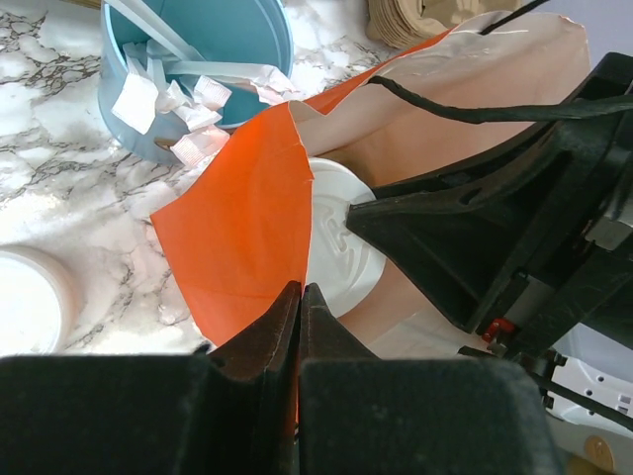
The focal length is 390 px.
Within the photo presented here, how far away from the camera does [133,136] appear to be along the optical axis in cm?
29.7

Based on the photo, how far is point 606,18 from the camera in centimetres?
52.3

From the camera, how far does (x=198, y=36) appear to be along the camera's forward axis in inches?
11.60

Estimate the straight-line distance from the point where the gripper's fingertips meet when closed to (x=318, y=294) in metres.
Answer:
0.021

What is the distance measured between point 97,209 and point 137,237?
1.57 inches

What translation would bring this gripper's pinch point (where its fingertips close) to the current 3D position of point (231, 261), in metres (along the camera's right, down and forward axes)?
(-0.035, -0.009, 0.035)

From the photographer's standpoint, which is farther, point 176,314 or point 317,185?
point 176,314

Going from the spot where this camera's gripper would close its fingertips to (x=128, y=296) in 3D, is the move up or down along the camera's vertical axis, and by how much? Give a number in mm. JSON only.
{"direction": "down", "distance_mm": 29}

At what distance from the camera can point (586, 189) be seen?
0.096m

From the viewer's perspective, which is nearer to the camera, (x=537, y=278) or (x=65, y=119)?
(x=537, y=278)

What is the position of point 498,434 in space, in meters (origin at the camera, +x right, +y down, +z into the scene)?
(0.014, 0.015, 0.030)

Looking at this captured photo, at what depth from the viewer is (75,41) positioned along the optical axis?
312 millimetres

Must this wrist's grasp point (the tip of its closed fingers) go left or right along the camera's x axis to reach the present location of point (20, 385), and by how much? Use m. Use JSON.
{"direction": "left", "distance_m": 0.019}

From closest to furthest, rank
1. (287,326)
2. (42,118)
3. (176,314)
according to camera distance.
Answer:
(287,326)
(42,118)
(176,314)

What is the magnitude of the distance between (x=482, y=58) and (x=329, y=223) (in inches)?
4.76

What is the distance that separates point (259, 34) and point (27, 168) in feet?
0.689

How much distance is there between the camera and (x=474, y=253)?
0.506 feet

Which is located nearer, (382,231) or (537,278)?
(537,278)

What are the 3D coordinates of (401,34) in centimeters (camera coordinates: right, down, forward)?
(8.5, -21.6, 39.9)

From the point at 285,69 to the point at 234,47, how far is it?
0.069m

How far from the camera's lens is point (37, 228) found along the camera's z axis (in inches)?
12.01

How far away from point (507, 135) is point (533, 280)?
6.79 inches

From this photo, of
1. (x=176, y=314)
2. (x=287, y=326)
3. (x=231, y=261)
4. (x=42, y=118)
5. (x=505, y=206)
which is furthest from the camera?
(x=176, y=314)

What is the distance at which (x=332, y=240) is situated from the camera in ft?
0.656

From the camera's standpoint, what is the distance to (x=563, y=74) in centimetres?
20.8

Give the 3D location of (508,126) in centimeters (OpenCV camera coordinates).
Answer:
(12.9, -7.9, 26.2)

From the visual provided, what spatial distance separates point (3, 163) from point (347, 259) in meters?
0.280
